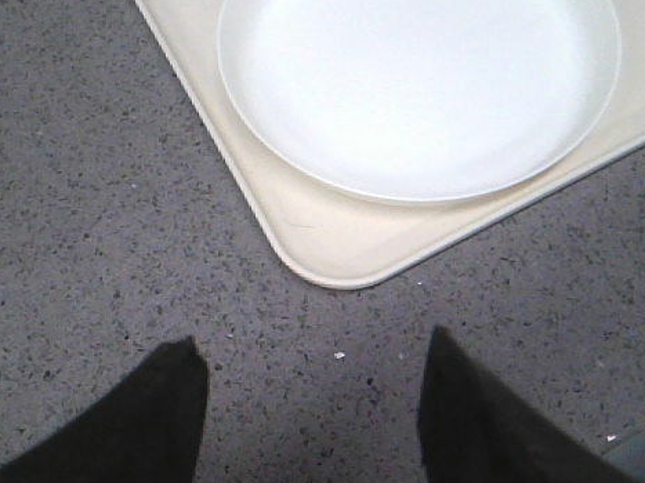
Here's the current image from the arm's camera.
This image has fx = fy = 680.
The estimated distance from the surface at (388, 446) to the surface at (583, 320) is 92 millimetres.
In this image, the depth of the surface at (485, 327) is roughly 272 millimetres.
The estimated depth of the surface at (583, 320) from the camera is 271 millimetres.
